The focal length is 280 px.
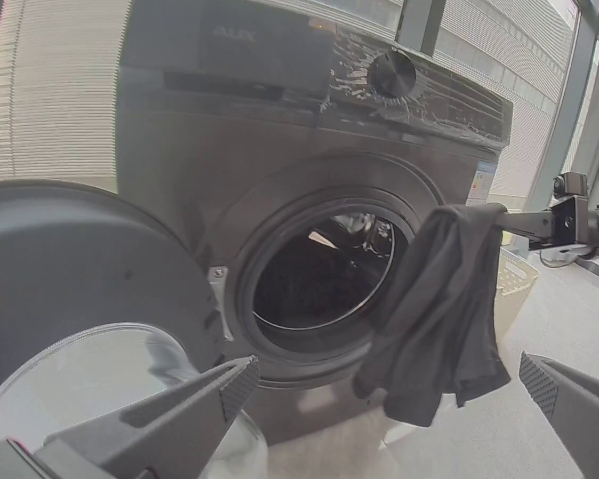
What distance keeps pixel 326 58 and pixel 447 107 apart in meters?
0.195

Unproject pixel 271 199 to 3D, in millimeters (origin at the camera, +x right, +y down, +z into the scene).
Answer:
(-34, -47, 341)

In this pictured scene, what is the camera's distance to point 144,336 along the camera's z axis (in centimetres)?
21.2

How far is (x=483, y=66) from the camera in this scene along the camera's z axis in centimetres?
95.6

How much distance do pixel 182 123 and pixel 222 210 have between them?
105mm

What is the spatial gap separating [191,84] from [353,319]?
51.1cm

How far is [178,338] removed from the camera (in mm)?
265

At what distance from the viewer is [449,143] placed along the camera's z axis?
1.193 feet

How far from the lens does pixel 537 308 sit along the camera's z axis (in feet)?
3.670

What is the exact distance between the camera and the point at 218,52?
0.237 metres

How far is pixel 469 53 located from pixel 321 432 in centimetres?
152.2

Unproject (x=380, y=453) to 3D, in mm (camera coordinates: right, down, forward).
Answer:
(169, 555, 594)

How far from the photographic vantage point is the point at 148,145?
0.268 meters

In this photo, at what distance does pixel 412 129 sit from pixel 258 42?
0.220 metres

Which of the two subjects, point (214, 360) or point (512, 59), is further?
point (512, 59)

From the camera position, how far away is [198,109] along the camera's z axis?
26.4 centimetres

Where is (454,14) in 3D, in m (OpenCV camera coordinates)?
(0.569, -0.933, 0.796)

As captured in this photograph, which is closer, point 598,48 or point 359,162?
point 359,162

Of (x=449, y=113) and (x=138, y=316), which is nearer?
(x=138, y=316)

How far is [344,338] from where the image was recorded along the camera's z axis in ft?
1.789

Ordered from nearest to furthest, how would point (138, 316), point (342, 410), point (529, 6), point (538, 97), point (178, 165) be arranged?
point (138, 316)
point (178, 165)
point (342, 410)
point (529, 6)
point (538, 97)

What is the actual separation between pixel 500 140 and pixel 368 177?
273 mm

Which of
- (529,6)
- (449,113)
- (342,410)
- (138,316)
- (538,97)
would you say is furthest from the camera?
(538,97)
